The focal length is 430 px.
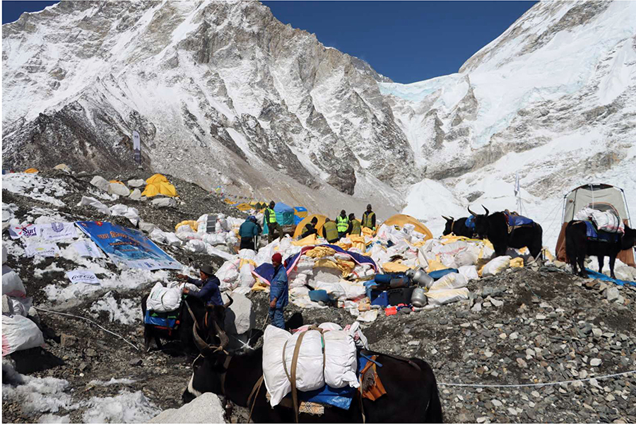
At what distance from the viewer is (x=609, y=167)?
125 feet

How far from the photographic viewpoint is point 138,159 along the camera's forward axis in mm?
26000

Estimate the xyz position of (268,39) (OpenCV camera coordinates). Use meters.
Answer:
(-6.55, -22.63, 56.56)

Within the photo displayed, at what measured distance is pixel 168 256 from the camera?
27.2ft

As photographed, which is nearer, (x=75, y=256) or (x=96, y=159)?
(x=75, y=256)

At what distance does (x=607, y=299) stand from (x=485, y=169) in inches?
2020

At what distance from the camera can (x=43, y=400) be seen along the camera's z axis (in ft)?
10.7

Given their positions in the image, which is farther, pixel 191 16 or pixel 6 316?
pixel 191 16

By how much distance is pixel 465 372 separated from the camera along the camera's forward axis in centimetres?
419

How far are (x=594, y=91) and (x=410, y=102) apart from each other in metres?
28.7

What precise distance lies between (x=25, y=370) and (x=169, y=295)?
141cm

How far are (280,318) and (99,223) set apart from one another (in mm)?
4375

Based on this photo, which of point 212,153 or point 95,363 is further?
point 212,153

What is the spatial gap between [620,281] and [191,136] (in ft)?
115

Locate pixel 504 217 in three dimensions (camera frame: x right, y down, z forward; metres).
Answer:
(3.59, 0.10, 8.26)

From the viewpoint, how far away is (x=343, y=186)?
151 ft

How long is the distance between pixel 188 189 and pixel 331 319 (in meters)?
12.8

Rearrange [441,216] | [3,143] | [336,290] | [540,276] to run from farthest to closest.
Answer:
[3,143] > [441,216] > [336,290] > [540,276]

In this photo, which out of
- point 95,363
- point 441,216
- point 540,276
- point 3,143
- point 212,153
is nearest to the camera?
point 95,363

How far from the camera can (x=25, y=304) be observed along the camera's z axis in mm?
4145

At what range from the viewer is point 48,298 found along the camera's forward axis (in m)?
5.55

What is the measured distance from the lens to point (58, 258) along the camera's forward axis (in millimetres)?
6379

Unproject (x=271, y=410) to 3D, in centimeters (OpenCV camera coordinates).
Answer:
(-31, 131, 284)
